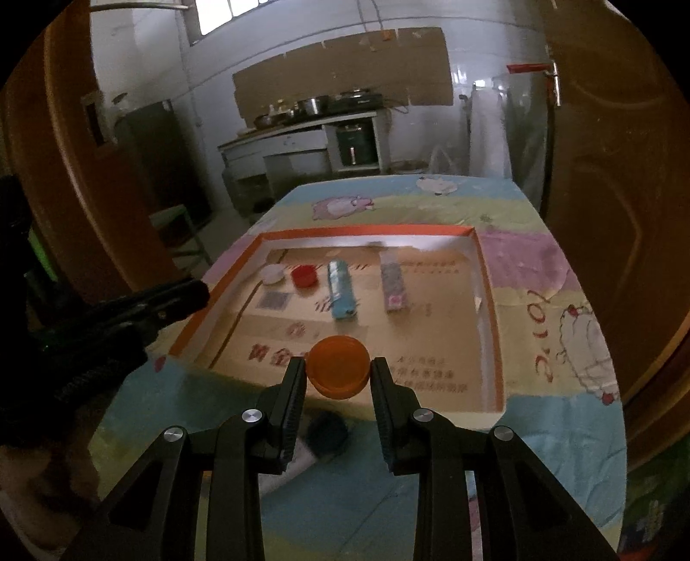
> Tell me by how much the spot at pixel (406, 252) is farther from the camera than the spot at pixel (343, 286). I need it in centimetres. Leave out the unit.
4.5
> How far off is the spot at pixel (359, 141) from whoever took this picture? I need it in centimetres. Leave out the unit.
151.6
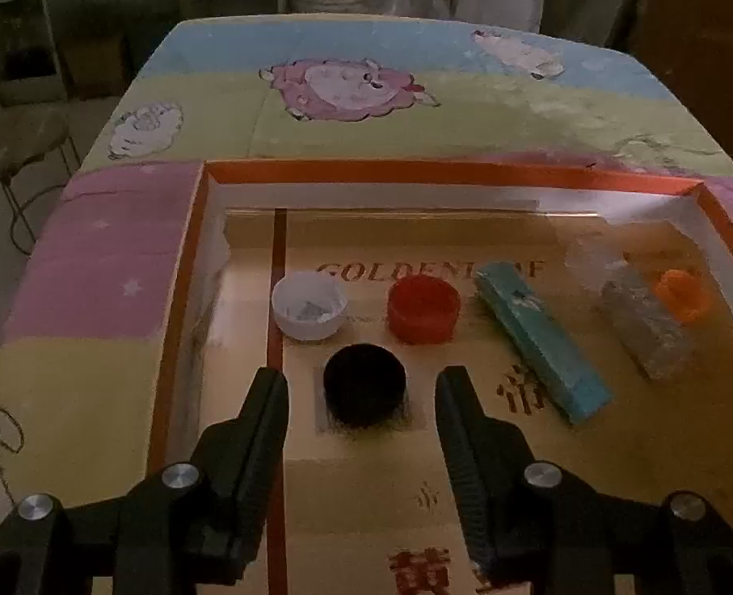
> How far off is the spot at pixel (51, 450) from whoever took this picture? I need it in centimetres. Leave out the unit.
15.9
